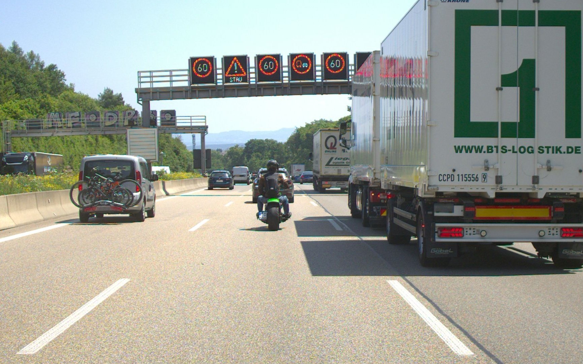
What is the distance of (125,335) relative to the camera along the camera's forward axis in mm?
10039

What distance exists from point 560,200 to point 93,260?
7.08 meters

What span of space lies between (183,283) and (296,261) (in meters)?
3.79

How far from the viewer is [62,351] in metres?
9.23

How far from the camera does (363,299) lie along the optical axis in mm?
12871

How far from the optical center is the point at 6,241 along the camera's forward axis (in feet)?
73.7

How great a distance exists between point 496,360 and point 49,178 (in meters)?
27.9

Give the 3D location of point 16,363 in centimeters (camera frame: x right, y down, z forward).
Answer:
(-204, 134, 857)

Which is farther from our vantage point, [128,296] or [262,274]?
[262,274]

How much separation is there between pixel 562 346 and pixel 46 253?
11469 mm

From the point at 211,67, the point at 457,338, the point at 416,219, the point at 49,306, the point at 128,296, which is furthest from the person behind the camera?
the point at 211,67

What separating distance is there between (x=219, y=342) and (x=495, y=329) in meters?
2.64

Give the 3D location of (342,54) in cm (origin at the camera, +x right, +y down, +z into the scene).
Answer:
(293, -731, 6645)

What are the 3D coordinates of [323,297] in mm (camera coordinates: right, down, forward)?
(363, 1285, 12994)

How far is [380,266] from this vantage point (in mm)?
16902

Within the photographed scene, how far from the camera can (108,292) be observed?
13375 millimetres

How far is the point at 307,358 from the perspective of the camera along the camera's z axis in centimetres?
894

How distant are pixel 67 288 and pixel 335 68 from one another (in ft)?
174

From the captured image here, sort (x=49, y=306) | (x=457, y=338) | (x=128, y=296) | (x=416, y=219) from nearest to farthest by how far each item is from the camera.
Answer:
(x=457, y=338) < (x=49, y=306) < (x=128, y=296) < (x=416, y=219)

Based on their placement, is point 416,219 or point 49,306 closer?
point 49,306

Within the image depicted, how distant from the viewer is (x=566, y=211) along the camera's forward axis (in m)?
15.8

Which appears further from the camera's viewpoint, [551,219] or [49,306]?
[551,219]

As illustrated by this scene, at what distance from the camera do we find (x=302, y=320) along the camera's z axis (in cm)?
1113
